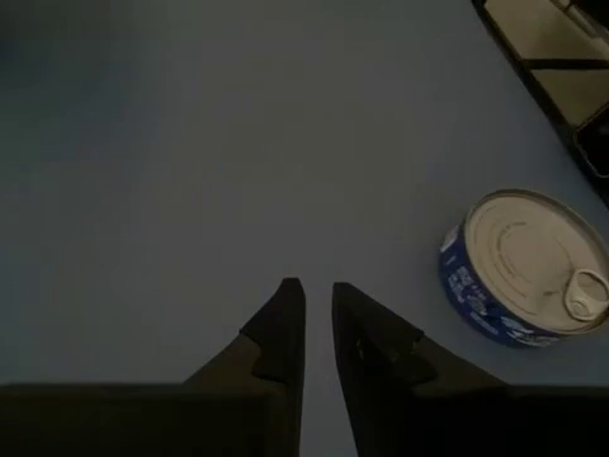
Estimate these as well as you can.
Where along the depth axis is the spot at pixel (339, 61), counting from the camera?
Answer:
Estimated at 32.3 centimetres.
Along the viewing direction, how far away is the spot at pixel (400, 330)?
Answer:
Maybe 7.8 centimetres.
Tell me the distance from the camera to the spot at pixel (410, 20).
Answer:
Depth: 37.0 centimetres.
